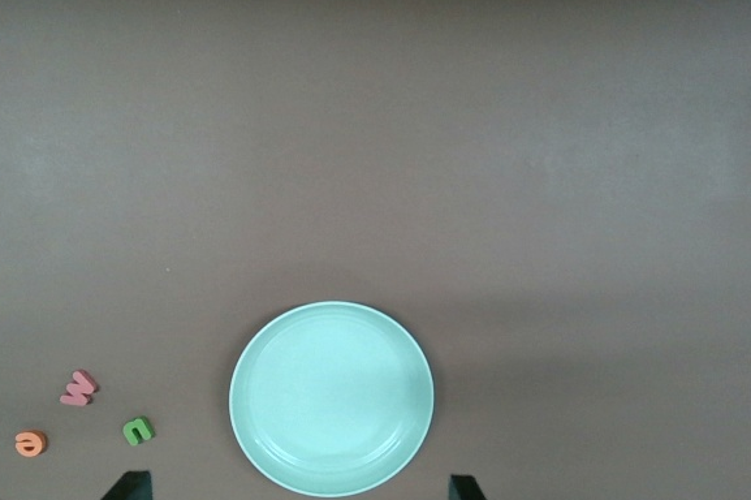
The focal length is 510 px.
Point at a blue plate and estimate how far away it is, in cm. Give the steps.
Position in the image: (332, 382)
Edges: (231, 399), (432, 399)
Size in the image = 432 - 231 = 201 px
Real size: about 19.7 cm
Depth = focal length * real size / size in the image = 510 * 19.7 / 201 = 50.0 cm
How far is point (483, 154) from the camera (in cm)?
48.5
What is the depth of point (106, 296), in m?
0.482
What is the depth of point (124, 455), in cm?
50.9
